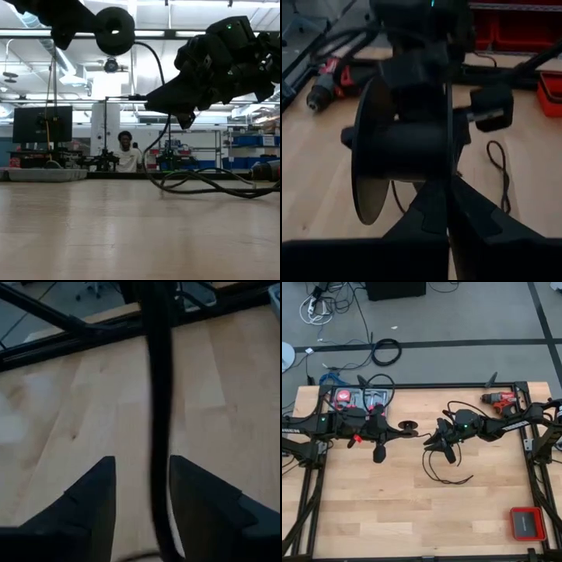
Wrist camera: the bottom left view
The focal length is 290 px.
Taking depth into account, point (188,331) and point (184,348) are 5.2 cm apart.
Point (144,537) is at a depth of 23.0 cm.
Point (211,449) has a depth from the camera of 27.9 cm.
